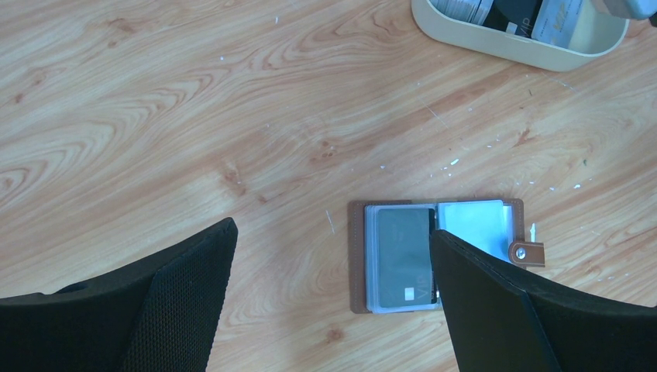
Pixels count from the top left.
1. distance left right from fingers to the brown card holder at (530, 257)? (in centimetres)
right by 16.9 cm
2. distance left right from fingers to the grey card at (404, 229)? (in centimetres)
right by 6.2 cm
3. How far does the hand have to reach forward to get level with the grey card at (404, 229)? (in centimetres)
8.4 cm
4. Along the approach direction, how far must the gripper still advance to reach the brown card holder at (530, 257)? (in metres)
0.061 m
